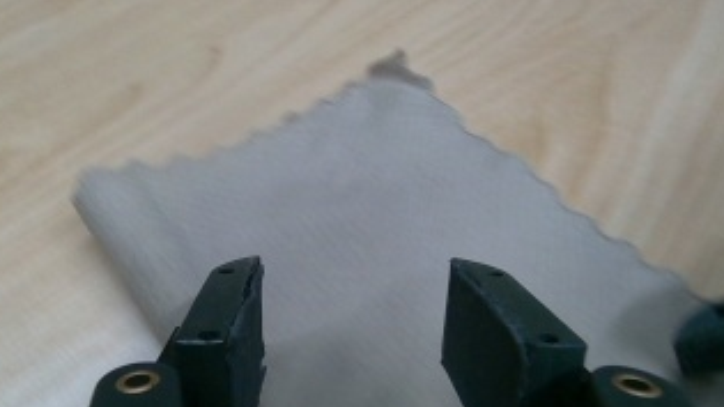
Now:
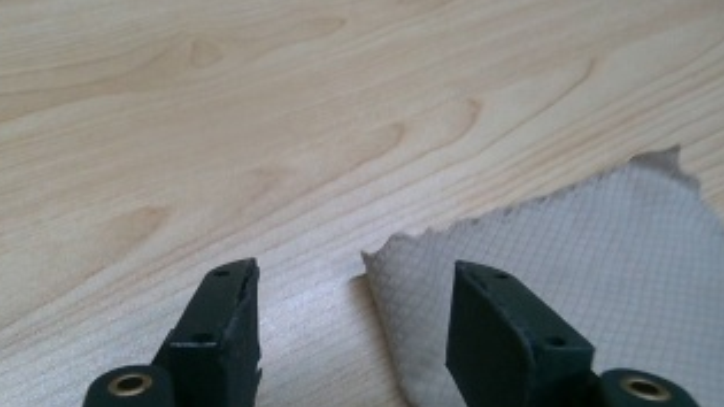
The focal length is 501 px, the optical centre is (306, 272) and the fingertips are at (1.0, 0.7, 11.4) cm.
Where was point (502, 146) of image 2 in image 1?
[243, 84]
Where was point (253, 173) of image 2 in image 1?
out of view
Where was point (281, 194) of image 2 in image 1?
[7, 173]
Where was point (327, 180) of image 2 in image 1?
[57, 150]
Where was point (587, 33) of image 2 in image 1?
out of view
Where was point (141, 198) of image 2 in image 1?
out of view
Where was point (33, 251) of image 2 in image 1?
out of view
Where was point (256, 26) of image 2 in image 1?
out of view
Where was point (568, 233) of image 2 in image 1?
[306, 153]
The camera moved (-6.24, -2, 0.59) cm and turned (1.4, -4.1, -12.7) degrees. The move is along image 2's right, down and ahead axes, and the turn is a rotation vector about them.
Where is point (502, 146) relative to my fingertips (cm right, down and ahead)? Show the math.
In image 1: (243, 84)
Lens distortion: small
Without the rotation = (243, 84) rotated by (-1.4, 4.1, 12.7) degrees = (320, 93)
Shift in x = 320 - 502 = -182 px
Pixels from centre = 320 - 306 = 14 px
Depth = (focal length · move right - pixels from centre · move ahead) / shift = (501 · (-6.24) - 14 · 0.59) / (-182) = (-3126.24 - 8.26) / (-182) = -3134.5 / (-182) = 17.2 cm
Right of the camera = (x - centre x) · depth / focal length = (502 - 306) · 17.2 / 501 = 6.7 cm
Down from the camera = (y - centre y) · depth / focal length = (146 - 272) · 17.2 / 501 = -4.3 cm
Offset = (right, down, depth) - fingertips = (6.7, -4.3, 17.2) - (1.0, 0.7, 11.4) = (5.7, -5.0, 5.8) cm
Between the fingers? no
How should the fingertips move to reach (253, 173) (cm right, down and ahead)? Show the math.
In image 1: out of view, so can't triangulate
Estimated depth ≈ 15.1 cm
Right of the camera = (x - centre x) · depth / focal length = (253 - 306) · 15.1 / 501 = -1.6 cm
Down from the camera = (y - centre y) · depth / focal length = (173 - 272) · 15.1 / 501 = -3.0 cm
Offset = (right, down, depth) - fingertips = (-1.6, -3.0, 15.1) - (1.0, 0.7, 11.4) = (-2.6, -3.7, 3.7) cm
Between the fingers? no
